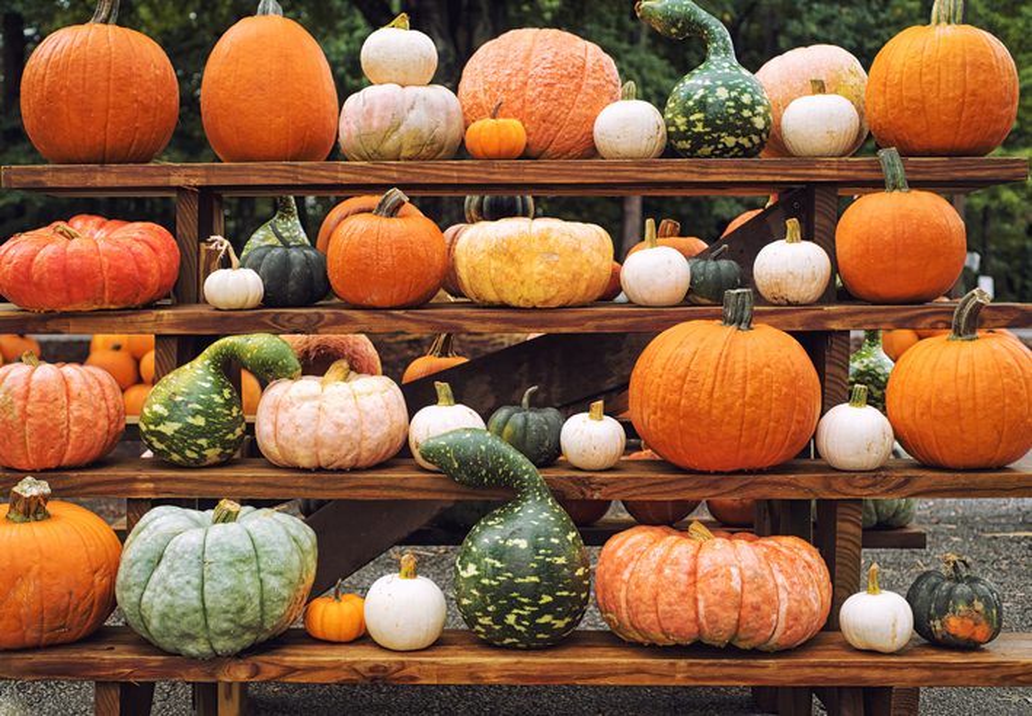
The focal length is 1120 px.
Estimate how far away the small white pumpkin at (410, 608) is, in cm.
319.7
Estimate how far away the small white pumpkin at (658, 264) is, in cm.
366.8
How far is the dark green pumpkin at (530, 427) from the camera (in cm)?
356.8
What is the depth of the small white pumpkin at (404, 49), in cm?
371.3
